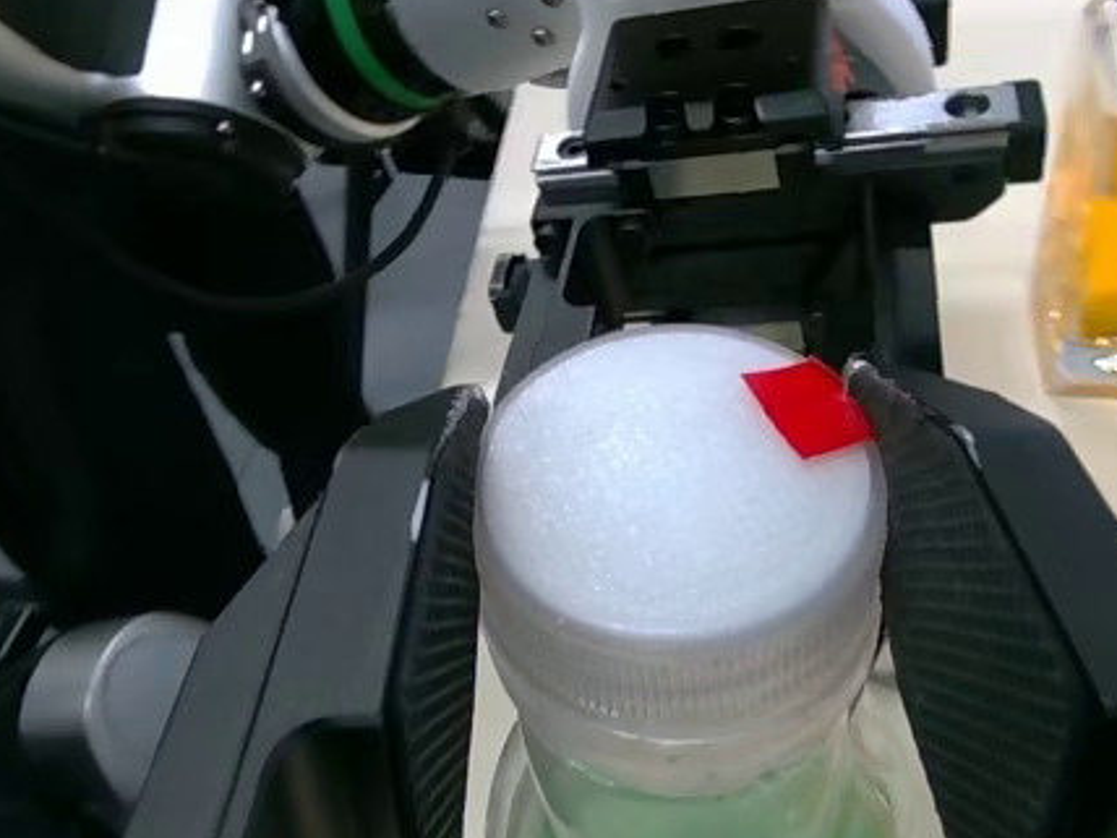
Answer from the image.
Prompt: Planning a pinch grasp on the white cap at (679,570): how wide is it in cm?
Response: 3.3 centimetres

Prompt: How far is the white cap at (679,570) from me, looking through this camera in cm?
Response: 8.1 centimetres

